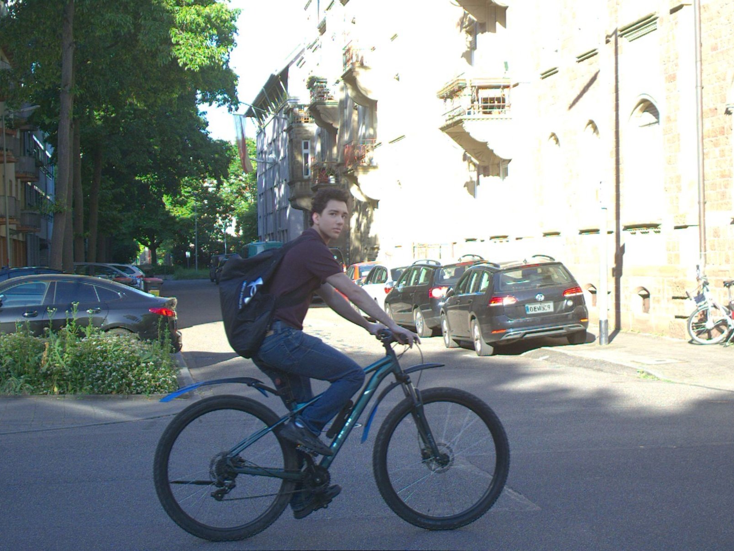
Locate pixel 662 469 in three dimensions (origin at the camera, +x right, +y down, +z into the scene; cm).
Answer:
(196, 128, 1049)

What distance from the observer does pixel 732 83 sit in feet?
78.5

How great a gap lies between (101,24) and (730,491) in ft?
119

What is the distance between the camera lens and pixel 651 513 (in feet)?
29.3

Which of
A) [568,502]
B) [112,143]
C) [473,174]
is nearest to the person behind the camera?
[568,502]

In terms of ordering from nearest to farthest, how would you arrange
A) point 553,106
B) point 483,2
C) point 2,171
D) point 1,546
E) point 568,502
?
point 1,546, point 568,502, point 553,106, point 483,2, point 2,171

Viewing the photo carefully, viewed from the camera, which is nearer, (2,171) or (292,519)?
(292,519)

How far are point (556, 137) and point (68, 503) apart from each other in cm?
2613

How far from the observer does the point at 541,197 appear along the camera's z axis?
35.3 meters

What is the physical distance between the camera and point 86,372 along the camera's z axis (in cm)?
1818

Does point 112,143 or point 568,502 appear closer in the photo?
point 568,502

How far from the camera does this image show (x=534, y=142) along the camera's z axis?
3540cm

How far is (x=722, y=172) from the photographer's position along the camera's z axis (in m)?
24.5

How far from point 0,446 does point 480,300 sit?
1367 cm

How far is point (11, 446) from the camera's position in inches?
498

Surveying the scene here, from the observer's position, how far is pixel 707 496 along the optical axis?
9.35m

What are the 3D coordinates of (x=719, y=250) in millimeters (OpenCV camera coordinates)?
(5493, -386, 24584)

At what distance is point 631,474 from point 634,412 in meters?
4.17

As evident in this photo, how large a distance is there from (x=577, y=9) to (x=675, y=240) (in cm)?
811

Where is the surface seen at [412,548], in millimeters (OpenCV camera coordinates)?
(225, 1359, 7874)

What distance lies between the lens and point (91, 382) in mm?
18144

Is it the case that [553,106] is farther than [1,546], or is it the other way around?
[553,106]

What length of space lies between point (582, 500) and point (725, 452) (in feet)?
7.76
